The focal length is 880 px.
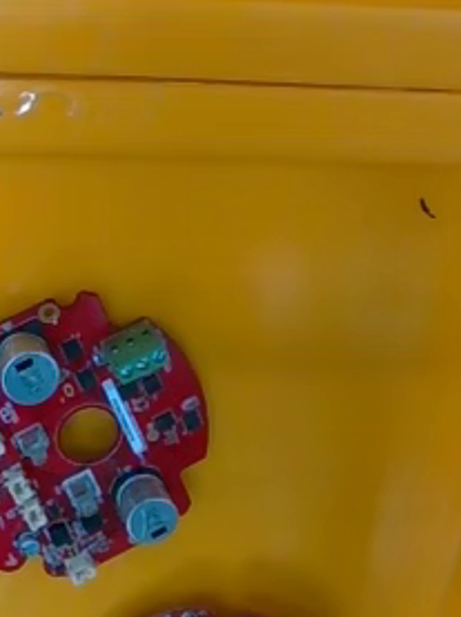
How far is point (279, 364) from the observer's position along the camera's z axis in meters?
0.277

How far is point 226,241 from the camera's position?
256 millimetres

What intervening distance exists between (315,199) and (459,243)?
4.8 cm

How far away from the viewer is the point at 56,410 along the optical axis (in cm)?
25.5

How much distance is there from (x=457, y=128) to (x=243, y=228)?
0.269 feet

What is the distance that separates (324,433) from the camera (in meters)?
0.292

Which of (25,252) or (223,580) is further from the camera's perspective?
(223,580)

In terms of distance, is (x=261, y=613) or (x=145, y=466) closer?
(x=145, y=466)

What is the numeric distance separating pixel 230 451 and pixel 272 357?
0.035 metres

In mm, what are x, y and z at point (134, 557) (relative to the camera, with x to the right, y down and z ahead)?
(-33, 85, 297)

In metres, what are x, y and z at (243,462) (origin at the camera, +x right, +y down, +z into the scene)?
(0.004, 0.050, 0.290)

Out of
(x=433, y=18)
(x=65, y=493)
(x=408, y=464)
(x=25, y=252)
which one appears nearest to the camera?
(x=433, y=18)

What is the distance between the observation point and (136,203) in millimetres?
245

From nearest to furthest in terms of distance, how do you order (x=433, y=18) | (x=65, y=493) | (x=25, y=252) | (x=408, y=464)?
(x=433, y=18) < (x=25, y=252) < (x=65, y=493) < (x=408, y=464)

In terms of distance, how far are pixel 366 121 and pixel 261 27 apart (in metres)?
0.029

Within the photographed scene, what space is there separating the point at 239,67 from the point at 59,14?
0.119 ft

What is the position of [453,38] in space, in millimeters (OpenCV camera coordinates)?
(43, -53, 179)

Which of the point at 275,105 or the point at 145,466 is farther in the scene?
the point at 145,466

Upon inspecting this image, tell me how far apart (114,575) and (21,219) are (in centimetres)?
13.2

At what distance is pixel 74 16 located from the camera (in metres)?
0.161

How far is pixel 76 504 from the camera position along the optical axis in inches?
10.54

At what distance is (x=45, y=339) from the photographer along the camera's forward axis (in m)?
0.247

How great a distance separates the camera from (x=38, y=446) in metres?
0.256
